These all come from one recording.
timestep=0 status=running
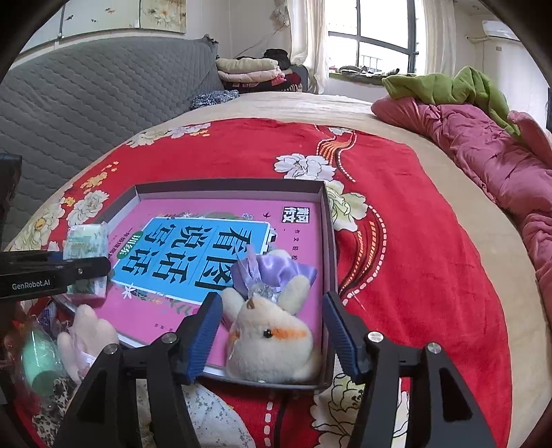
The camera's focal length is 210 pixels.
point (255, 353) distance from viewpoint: 10.4 centimeters
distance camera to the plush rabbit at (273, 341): 10.6 centimeters
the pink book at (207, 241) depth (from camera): 22.1 centimeters
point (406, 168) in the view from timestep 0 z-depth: 34.5 centimeters
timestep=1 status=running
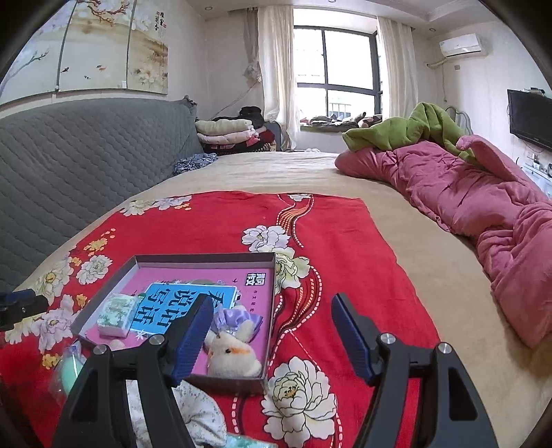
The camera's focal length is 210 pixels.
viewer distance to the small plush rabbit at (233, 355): 18.2 centimeters
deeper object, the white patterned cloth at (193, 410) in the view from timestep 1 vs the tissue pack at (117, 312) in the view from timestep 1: the tissue pack
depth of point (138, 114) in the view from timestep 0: 68.3 centimeters
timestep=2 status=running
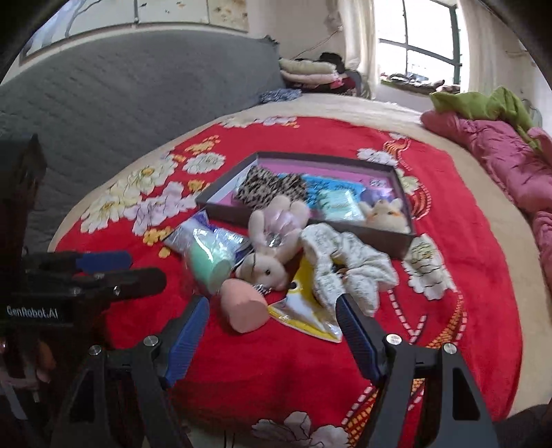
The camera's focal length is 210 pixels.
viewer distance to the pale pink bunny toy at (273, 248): 22.3 centimeters
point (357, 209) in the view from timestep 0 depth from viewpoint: 25.2 centimeters
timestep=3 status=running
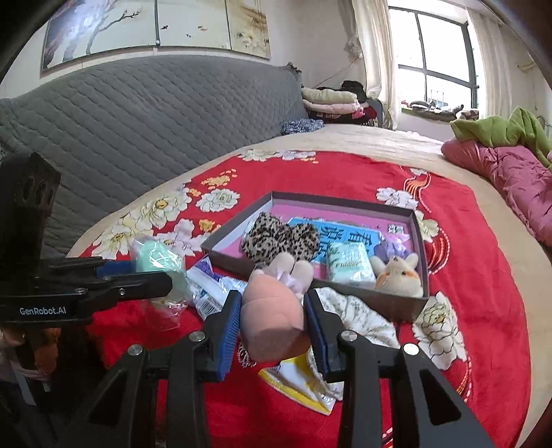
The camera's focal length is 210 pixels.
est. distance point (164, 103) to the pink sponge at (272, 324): 87.2 centimeters
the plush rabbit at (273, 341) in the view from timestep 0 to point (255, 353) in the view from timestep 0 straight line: 1.2 centimeters
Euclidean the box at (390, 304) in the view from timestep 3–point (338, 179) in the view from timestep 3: 40.8 centimeters
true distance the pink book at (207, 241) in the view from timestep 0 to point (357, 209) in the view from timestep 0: 18.5 centimeters
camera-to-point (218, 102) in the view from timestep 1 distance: 229.1 centimeters
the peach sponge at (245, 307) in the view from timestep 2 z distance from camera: 17.3 centimeters
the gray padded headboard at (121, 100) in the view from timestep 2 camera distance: 45.3 centimeters
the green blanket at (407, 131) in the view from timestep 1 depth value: 72.9 centimeters
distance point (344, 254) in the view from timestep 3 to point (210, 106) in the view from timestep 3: 92.0 centimeters
